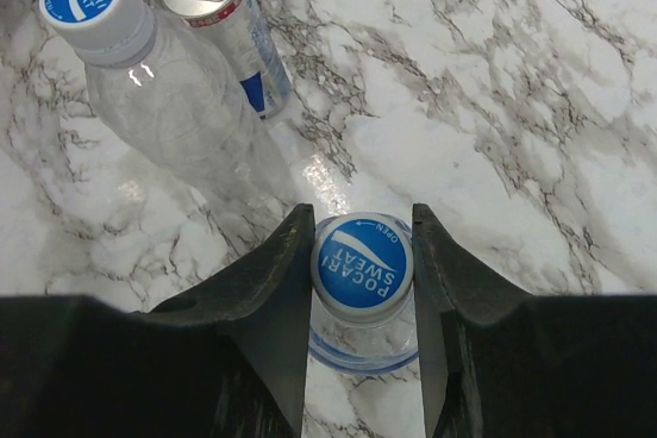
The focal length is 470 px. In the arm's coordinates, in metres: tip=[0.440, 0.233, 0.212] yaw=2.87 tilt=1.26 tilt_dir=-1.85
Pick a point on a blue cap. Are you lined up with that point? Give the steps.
Blue cap: pixel (363, 250)
Going straight down, the gripper lands at: (364, 216)
Offset right in the image ≈ 0.000 m
Offset up in the image ≈ -0.015 m
Image right, in the arm's axes = (cos(yaw), sin(yaw)) = (cos(2.87), sin(2.87)) = (-0.963, 0.268)
Image up, in the arm's axes = (-sin(yaw), cos(yaw)) = (-0.268, -0.963)
Move = offset right · image right + offset up · image up = 0.000 · (-0.963, 0.268) + (-0.015) · (-0.268, -0.963) = (0.004, 0.014) m
New position = tip + move = (0.440, 0.233) + (0.004, 0.014) = (0.444, 0.247) m
Length of the move = √(0.004² + 0.014²) = 0.015 m
Lined up (within 0.02 m)? 0.015 < 0.02, so yes
